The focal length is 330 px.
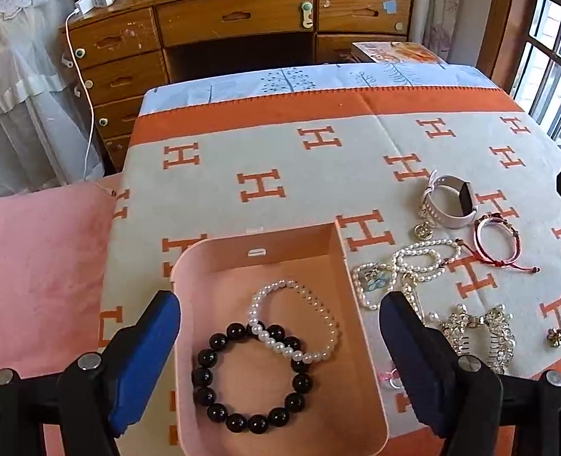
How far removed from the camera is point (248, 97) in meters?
0.460

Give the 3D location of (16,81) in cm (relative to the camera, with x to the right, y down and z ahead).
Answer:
(-87.1, -47.1, 73.4)

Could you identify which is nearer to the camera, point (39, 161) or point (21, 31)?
point (21, 31)

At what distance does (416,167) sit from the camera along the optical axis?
363 mm

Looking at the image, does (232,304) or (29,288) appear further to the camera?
(29,288)

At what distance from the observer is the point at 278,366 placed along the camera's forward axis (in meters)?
0.235

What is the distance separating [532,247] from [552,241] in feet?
0.137

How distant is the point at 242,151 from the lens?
0.387 meters

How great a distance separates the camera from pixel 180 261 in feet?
0.786

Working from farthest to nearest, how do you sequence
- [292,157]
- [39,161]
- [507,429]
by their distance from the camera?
[39,161]
[292,157]
[507,429]

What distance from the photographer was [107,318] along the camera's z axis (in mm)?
261

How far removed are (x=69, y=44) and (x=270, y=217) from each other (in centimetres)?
94.5

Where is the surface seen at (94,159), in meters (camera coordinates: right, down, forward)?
(-0.761, -0.273, 1.165)

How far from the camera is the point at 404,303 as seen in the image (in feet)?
0.341

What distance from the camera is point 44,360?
349mm

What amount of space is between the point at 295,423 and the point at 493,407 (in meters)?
0.186

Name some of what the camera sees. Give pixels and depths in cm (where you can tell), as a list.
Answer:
- black bead bracelet (220, 410)
- wooden desk (236, 16): 84.4 cm
- blanket (305, 170): 36.3 cm
- small charm (558, 335)
- pearl bracelet (326, 330)
- pink box (193, 271): 26.1 cm

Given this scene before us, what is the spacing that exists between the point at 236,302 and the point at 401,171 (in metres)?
0.235
